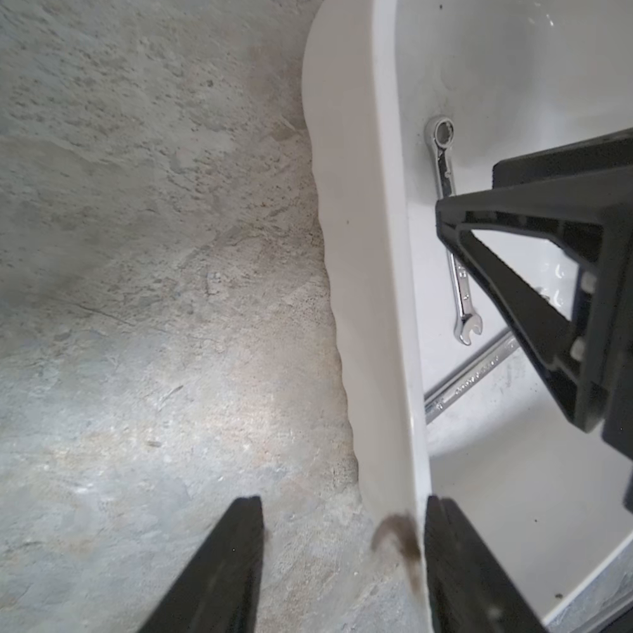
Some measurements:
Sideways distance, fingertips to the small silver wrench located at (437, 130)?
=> right by 3.3 centimetres
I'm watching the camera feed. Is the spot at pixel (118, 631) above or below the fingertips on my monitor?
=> below
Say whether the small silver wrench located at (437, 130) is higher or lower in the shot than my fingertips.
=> higher
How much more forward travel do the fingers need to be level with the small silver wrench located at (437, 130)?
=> around 10.8 centimetres
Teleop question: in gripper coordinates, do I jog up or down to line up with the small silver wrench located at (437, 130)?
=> up
